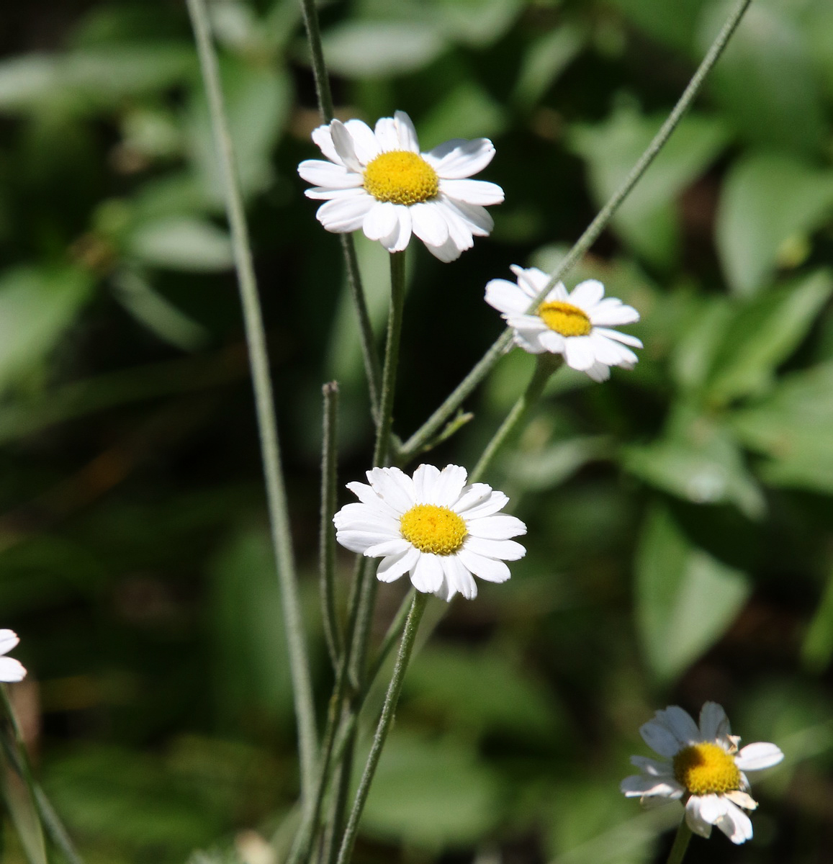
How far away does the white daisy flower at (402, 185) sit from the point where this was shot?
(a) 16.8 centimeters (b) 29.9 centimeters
a
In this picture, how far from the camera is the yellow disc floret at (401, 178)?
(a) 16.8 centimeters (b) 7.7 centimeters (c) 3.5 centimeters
a
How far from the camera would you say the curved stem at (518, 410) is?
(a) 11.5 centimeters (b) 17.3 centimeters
b
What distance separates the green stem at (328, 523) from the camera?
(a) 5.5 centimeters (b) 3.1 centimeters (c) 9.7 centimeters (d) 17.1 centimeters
d
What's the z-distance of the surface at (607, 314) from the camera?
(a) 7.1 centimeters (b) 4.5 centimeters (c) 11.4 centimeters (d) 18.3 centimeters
d
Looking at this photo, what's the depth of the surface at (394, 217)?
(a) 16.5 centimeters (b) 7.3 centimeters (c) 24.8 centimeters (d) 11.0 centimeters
a
